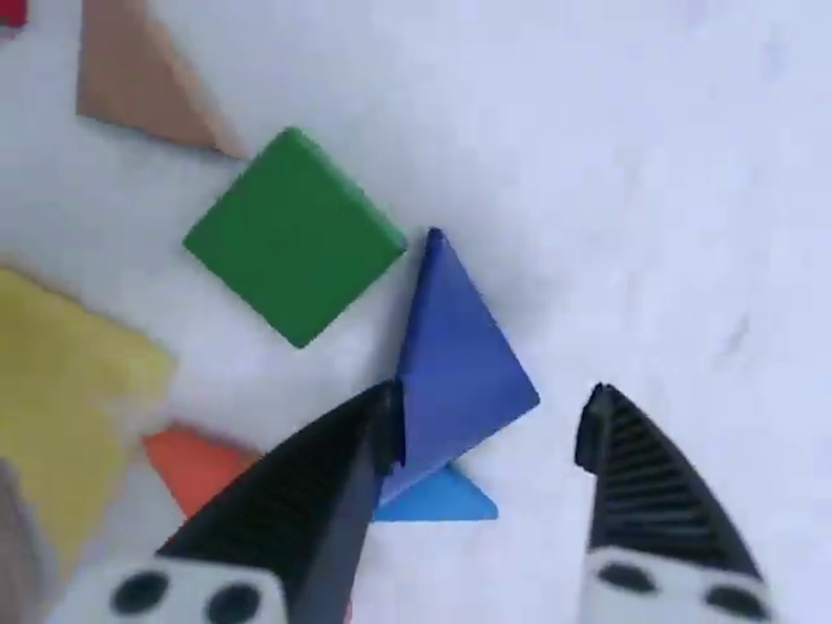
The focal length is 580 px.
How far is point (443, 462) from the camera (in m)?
0.136
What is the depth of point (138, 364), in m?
0.143
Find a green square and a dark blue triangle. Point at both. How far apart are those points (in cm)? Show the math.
Green square: at (297, 237), depth ≈ 12.5 cm
Dark blue triangle: at (455, 352), depth ≈ 13.0 cm
Difference across the image ≈ 4.2 cm
Depth difference = 13.0 - 12.5 = 0.5 cm
Straight-line distance = √(difference across the image² + depth difference²) = √(4.2² + 0.5²) = 4.2 cm
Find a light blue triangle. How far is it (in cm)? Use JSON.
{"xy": [436, 497], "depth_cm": 14.9}
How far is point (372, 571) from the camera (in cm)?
16.5
